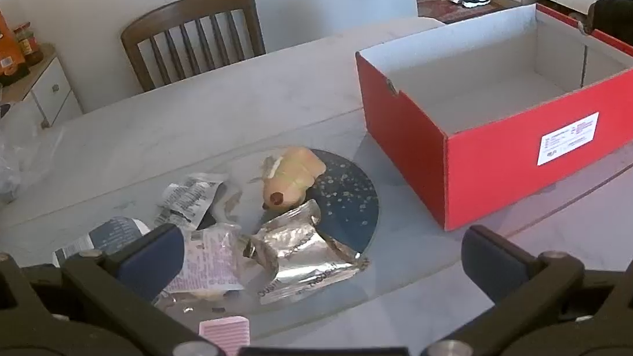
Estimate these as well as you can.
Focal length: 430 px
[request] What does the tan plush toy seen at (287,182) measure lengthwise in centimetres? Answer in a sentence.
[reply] Judging from the image, the tan plush toy seen at (287,182) is about 7.5 cm long.
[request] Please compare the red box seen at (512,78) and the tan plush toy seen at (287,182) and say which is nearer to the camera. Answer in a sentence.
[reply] Between the red box seen at (512,78) and the tan plush toy seen at (287,182), the lens is nearest to the tan plush toy.
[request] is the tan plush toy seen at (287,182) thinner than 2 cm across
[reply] Nope
